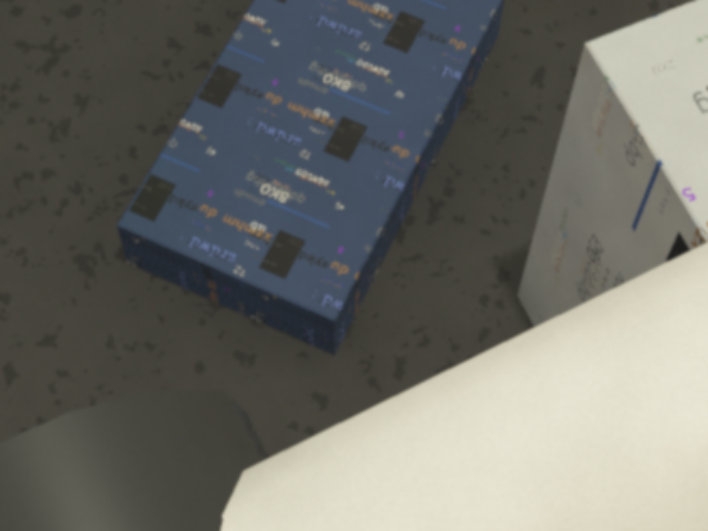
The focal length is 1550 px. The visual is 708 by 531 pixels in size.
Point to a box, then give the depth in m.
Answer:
[314,132], 0.643 m

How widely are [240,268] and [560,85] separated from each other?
181mm

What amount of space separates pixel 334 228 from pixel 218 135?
0.212 ft

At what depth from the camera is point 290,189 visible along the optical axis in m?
0.631

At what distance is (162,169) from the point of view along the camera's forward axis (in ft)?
2.081

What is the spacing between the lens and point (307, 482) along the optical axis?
0.257 meters

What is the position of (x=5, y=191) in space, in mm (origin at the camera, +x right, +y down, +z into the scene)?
(-151, -32, 671)

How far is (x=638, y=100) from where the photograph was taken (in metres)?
0.467

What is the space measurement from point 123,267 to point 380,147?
120mm

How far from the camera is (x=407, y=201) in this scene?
2.147 ft

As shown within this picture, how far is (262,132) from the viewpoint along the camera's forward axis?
25.28 inches

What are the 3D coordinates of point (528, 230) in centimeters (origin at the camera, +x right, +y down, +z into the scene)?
(7.5, -1.5, 66.7)

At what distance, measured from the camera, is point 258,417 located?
630 mm

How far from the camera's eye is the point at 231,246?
0.620 m
